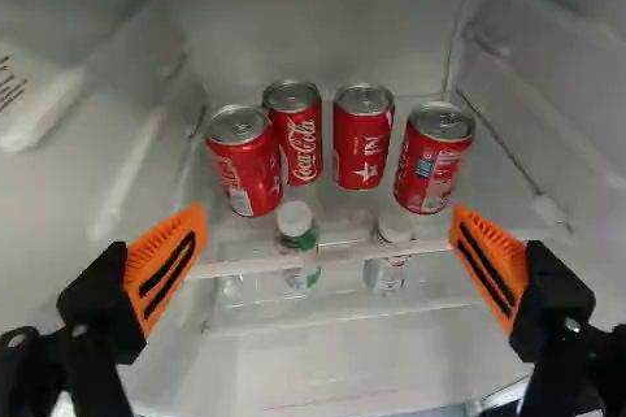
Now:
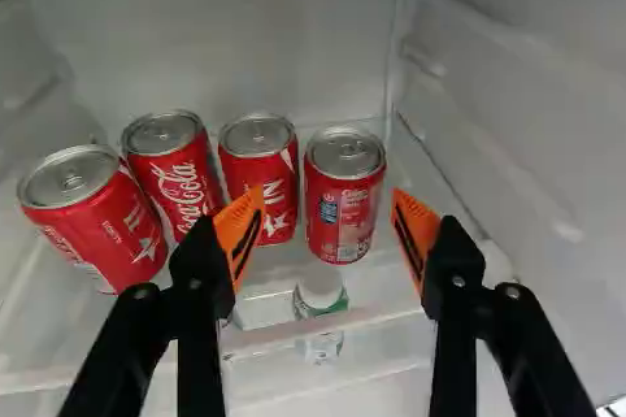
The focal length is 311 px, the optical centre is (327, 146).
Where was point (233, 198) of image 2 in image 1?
[339, 150]
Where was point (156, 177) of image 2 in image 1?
[289, 129]
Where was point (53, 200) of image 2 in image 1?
[229, 139]
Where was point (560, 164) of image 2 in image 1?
[615, 128]
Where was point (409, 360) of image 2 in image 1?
[463, 299]
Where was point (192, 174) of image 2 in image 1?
[312, 129]
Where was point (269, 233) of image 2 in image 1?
[364, 178]
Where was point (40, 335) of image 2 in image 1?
hidden
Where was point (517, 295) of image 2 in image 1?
on the gripper
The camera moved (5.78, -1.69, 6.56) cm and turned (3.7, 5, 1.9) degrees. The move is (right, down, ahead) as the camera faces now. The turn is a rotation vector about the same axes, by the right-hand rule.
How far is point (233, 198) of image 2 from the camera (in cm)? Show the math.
In image 1: (339, 150)
Lens distortion: small
Corrected for the turn = (339, 150) rotated by (-3.7, -5, -1.9) degrees = (312, 170)
Disparity in x = 312 - 233 = 79 px
Pixels from centre = 312 - 327 = -15 px
Depth = (focal length × move right - pixels from centre × move ahead) / disparity = (311 × 5.78 - (-15) × 6.56) / 79 = (1797.58 - (-98.4)) / 79 = 1895.98 / 79 = 24.0 cm
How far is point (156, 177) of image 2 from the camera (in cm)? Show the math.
In image 1: (289, 129)
Lens distortion: small
Corrected for the turn = (289, 129) rotated by (-3.7, -5, -1.9) degrees = (261, 151)
Disparity in x = 261 - 156 = 105 px
Pixels from centre = 261 - 327 = -66 px
Depth = (focal length × move right - pixels from centre × move ahead) / disparity = (311 × 5.78 - (-66) × 6.56) / 105 = (1797.58 - (-432.96)) / 105 = 2230.54 / 105 = 21.2 cm
